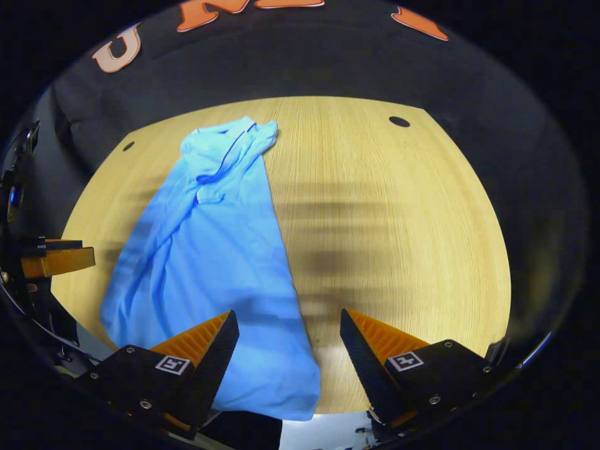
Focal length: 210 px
Query: Length of the straight line joining the point at column 327, row 204 and the point at column 259, row 110, in millimetres? Use a full sentence.
Result: The vector from the point at column 327, row 204 to the point at column 259, row 110 has a length of 389 millimeters.
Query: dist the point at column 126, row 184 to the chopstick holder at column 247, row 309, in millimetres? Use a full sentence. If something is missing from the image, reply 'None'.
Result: None
Query: Depth estimate for the point at column 445, row 272, please. (in millimetres) Use a full sentence.
Result: Relative to the camera, the point at column 445, row 272 sits at a depth of 203 millimeters.
Query: Checking: how far is the table at column 395, row 219 from my camera right now, in millimetres? Use a full sentence. If something is missing from the image, reply 'None'.
Result: The table at column 395, row 219 is at a depth of 248 millimeters.
